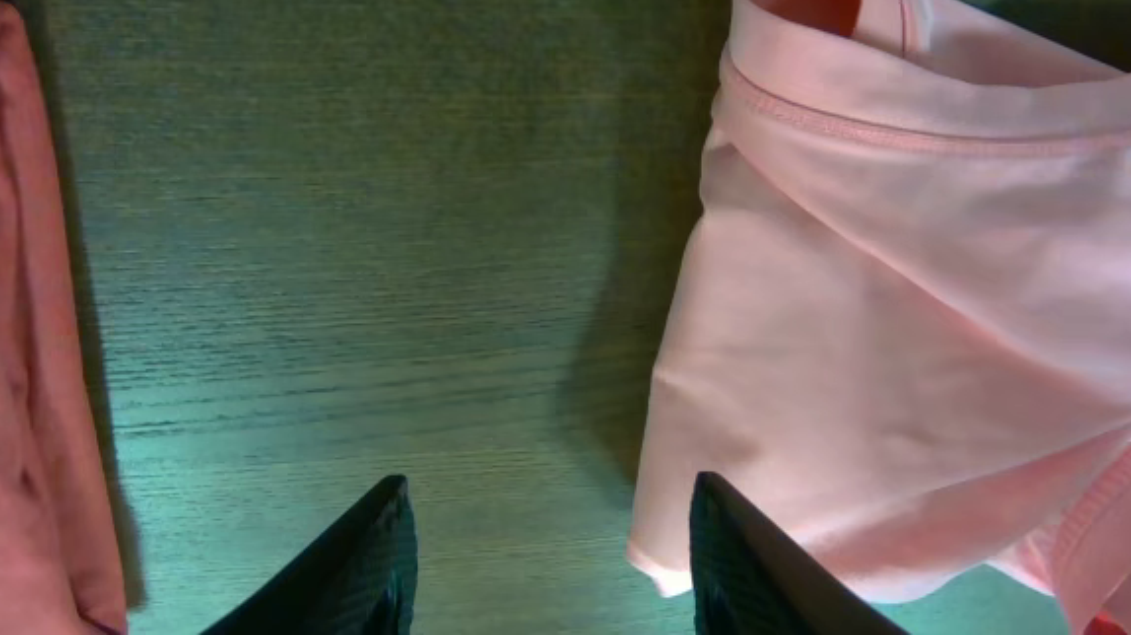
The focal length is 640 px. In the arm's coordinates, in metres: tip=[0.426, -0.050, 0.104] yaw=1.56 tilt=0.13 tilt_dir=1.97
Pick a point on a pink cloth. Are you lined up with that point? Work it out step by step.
Pink cloth: at (921, 375)
Where the gripper would land: (514, 247)
Gap right in the picture ≈ 0.108 m
Gap up in the picture ≈ -0.023 m
Picture right, in the arm's axes = (cos(yaw), sin(yaw)) = (cos(1.56), sin(1.56)) = (0.011, 1.000)
Picture up, in the arm's axes = (-sin(yaw), cos(yaw)) = (-1.000, 0.011)
Move = gap right × picture right + gap up × picture up = 0.108 × (0.011, 1.000) + (-0.023) × (-1.000, 0.011) = (0.024, 0.108) m
New position = tip + move = (0.426, -0.050) + (0.024, 0.108) = (0.450, 0.058) m
Length of the move = √(0.024² + 0.108²) = 0.111 m
Lined up (within 0.02 m)? 0.111 ≥ 0.02, so no
